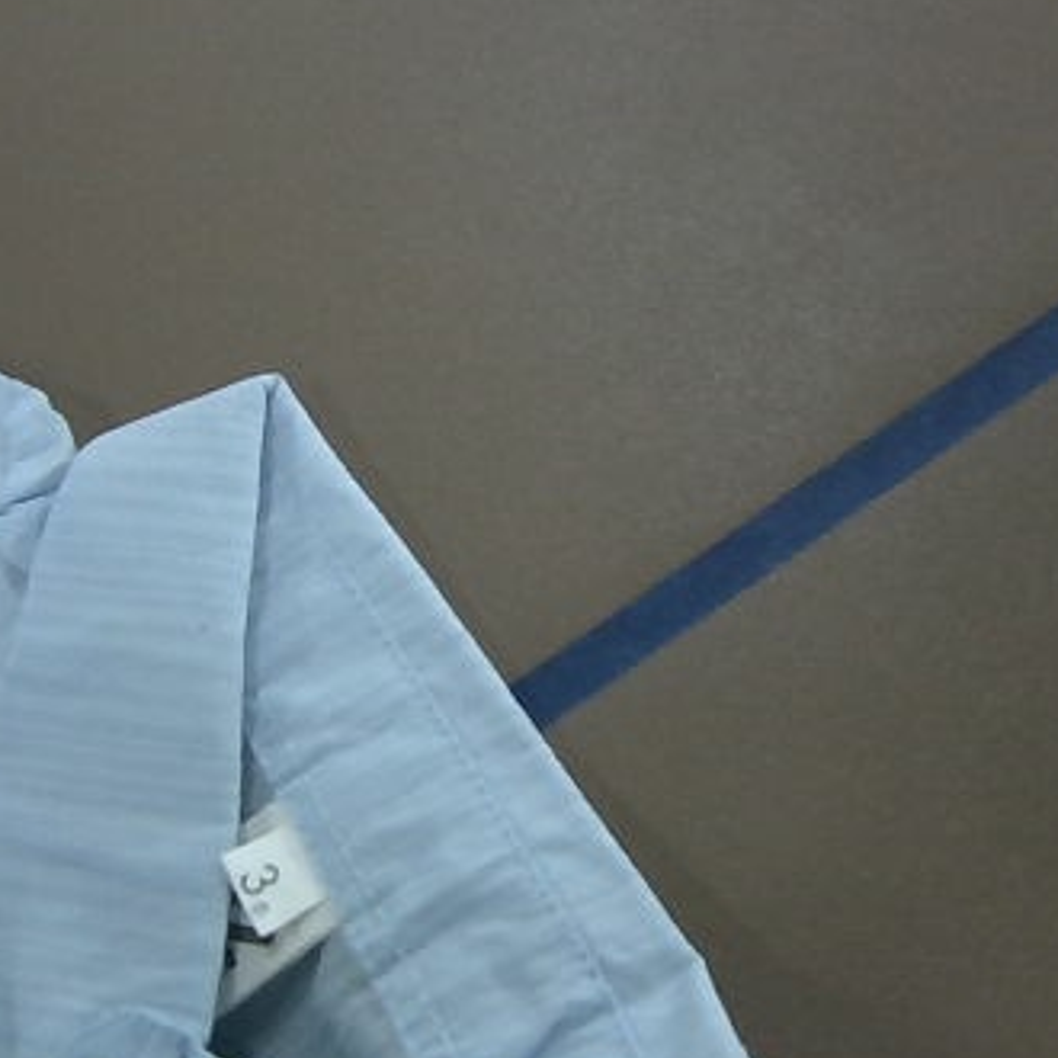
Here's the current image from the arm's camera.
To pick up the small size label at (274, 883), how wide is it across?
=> 1.2 cm.
